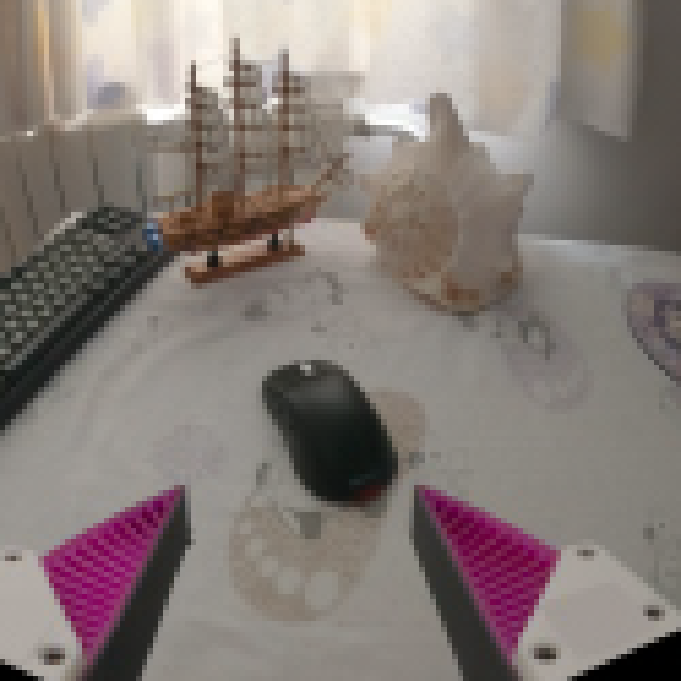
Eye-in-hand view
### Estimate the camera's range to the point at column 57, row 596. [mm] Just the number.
79

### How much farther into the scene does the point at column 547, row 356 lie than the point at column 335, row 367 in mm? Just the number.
56

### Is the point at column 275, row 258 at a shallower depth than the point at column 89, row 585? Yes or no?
no

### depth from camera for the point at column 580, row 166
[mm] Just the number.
772

